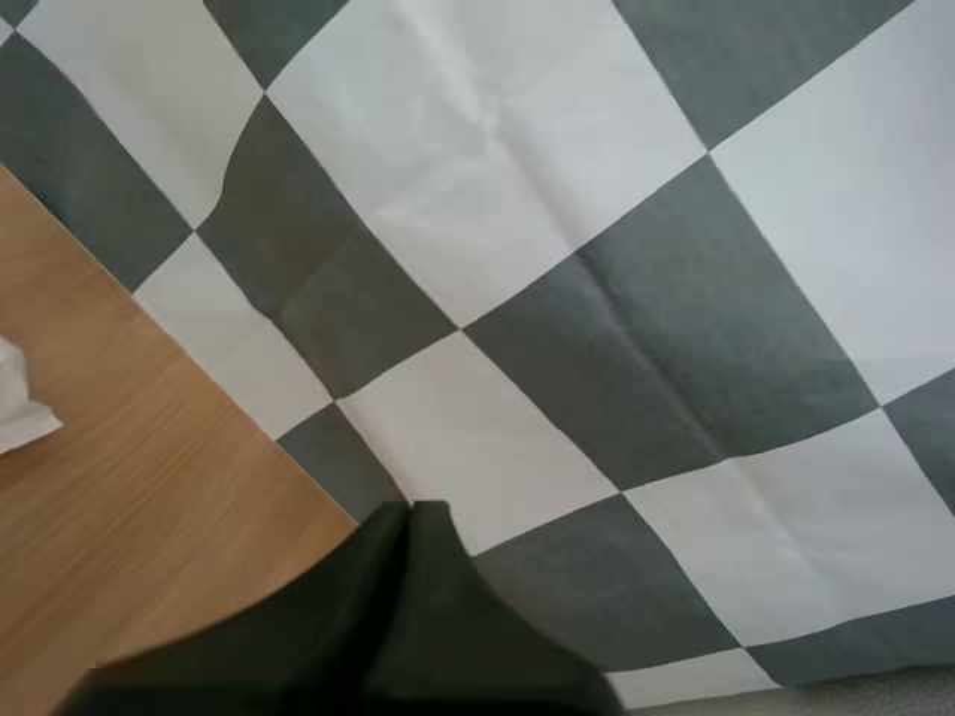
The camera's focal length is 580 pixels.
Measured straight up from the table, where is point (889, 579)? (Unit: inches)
Its height is 14.2 in.

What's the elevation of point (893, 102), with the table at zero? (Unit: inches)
Its height is 18.3 in.

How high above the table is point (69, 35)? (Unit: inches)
Its height is 5.0 in.

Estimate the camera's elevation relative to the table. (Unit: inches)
The camera is at 16.2 in.

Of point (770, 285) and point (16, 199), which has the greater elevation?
It's point (770, 285).

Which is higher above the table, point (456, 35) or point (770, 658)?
Point (456, 35) is higher.

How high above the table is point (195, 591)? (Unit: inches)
It's 0.0 in up.

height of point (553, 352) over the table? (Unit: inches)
It's 10.9 in up.

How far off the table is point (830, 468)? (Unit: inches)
Its height is 14.4 in.

